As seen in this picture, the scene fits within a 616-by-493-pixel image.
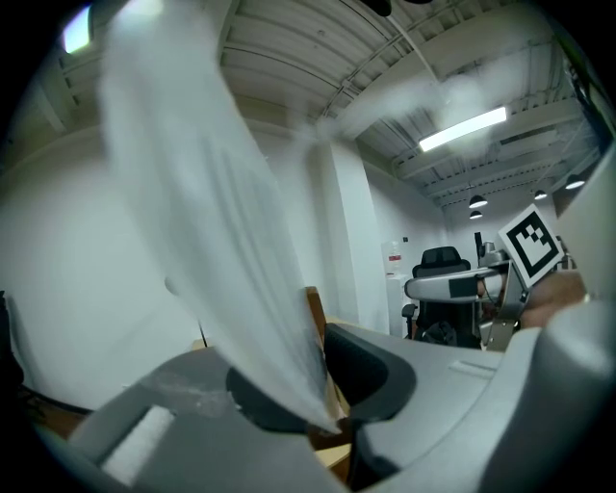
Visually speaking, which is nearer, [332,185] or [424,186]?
[332,185]

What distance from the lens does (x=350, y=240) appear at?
4.246ft

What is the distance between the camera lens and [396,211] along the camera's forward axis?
2.333 metres

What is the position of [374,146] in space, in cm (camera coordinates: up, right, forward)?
(171.6, 106.1, 202.2)

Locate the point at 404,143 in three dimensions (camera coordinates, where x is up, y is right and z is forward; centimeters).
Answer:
(178.0, 157.1, 188.3)

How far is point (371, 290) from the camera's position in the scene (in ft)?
4.446

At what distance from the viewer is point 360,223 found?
1.395m

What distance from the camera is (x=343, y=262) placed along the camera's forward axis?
1.354 metres

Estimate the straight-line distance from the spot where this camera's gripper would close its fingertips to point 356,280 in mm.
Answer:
1243

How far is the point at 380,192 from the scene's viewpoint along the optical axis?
214.5cm

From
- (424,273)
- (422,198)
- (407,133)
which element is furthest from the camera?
(422,198)

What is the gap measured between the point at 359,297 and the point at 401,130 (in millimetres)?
2434

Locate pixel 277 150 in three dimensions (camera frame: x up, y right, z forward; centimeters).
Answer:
(99.5, -33.6, 128.1)

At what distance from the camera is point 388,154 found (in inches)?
86.64

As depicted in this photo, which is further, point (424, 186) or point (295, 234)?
point (424, 186)

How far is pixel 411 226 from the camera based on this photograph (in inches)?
103.09

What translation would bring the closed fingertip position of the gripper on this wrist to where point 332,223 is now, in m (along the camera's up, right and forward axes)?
(0.311, 0.205, 1.321)

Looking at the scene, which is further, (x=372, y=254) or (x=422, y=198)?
(x=422, y=198)

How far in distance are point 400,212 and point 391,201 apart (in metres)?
0.342

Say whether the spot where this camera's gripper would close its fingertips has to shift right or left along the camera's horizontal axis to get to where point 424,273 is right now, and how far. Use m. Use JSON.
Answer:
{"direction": "right", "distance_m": 0.990}

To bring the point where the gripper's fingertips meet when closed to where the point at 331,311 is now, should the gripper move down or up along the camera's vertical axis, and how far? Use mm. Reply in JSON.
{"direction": "down", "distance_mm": 564}

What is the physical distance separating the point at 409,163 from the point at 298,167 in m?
2.392

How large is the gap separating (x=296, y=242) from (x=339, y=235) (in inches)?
16.26

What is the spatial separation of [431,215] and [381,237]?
10.434 ft

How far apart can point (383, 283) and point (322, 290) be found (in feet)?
2.253

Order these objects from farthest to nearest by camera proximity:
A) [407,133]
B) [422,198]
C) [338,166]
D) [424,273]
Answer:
[422,198] > [407,133] > [338,166] > [424,273]

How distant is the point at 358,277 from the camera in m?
1.285
